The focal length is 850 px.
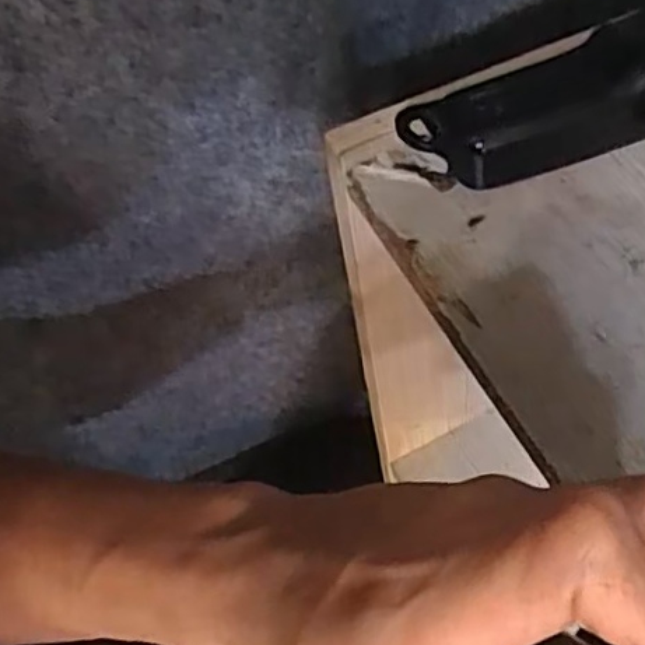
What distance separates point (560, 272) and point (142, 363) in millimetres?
374

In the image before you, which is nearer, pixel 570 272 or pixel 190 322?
pixel 570 272

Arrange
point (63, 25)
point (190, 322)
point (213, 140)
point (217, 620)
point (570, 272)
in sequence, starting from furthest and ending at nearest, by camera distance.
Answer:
point (190, 322) → point (213, 140) → point (63, 25) → point (570, 272) → point (217, 620)

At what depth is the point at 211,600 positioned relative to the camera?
0.787ft

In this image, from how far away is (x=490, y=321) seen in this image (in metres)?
0.30

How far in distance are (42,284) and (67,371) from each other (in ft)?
0.28

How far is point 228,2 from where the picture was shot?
43.8 centimetres

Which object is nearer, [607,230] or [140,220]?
[607,230]

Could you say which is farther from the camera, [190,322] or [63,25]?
[190,322]

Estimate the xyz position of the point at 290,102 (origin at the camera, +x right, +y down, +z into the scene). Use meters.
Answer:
(-0.016, -0.126, 0.502)

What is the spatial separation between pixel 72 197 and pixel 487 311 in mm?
278

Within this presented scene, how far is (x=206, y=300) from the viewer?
599mm

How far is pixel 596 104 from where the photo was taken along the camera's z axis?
30.6cm

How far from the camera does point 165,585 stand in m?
0.25

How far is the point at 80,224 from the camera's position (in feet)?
1.66

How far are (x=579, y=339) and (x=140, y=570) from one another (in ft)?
0.52

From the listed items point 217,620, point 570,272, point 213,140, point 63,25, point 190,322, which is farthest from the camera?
point 190,322

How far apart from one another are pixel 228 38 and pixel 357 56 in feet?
0.26

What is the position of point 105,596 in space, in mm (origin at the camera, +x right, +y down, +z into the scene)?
(-64, 83, 270)

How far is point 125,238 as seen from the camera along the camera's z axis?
1.727 feet

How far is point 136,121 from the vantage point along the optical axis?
47.2cm

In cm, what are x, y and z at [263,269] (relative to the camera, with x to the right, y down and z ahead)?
(-3.8, -3.6, 60.2)
